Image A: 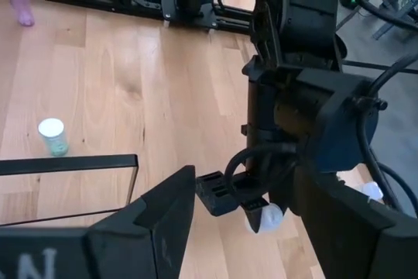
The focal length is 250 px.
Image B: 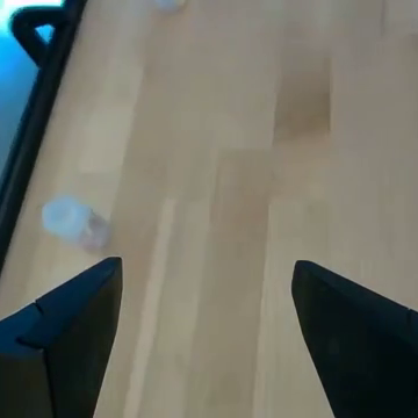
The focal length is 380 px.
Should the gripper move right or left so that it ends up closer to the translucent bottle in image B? left
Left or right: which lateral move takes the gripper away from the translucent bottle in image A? right
